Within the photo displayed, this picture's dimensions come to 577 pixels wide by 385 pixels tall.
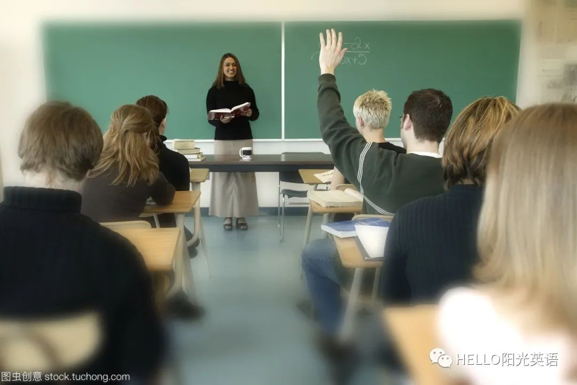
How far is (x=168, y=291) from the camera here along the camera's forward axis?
86.5 inches

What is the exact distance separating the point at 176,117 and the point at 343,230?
351 cm

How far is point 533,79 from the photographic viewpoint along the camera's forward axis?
496 cm

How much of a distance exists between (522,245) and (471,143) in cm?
66

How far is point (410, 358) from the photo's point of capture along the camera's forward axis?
910 mm

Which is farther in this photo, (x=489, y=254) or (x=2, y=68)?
(x=2, y=68)

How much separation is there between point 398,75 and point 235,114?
5.72ft

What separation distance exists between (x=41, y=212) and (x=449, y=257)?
1002mm

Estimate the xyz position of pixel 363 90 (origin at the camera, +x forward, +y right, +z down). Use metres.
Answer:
(4.93, 0.76, -1.04)

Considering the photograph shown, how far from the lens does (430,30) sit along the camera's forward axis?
484 cm

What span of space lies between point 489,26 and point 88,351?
489 cm

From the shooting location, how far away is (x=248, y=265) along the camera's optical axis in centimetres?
362

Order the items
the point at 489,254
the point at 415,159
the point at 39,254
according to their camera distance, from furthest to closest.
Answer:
1. the point at 415,159
2. the point at 39,254
3. the point at 489,254

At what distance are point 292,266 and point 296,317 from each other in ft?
2.94

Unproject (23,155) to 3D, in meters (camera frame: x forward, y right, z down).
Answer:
(1.15, -0.63, -0.09)

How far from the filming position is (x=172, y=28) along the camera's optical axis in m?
4.78

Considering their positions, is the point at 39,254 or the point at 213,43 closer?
the point at 39,254

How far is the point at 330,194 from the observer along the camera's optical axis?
9.14 ft

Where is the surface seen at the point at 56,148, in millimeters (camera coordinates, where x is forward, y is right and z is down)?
(1161, -555, -105)

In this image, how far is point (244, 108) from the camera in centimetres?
438

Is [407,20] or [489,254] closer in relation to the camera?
[489,254]

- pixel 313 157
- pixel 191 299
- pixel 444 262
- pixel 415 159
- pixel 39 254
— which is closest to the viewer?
pixel 39 254

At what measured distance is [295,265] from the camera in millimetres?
3668
